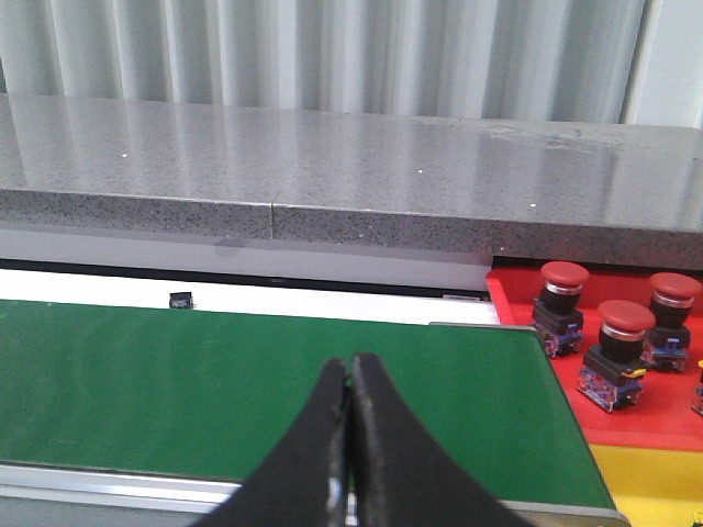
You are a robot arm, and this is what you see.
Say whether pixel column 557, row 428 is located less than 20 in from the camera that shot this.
yes

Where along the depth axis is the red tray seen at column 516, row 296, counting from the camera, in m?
Its depth is about 0.551 m.

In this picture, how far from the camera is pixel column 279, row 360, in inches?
13.4 in from the camera.

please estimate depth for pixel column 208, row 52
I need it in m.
0.958 m or so.

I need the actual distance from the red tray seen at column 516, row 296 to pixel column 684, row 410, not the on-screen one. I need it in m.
0.179 m or so.

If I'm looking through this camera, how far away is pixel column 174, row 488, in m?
About 0.253 m from the camera.

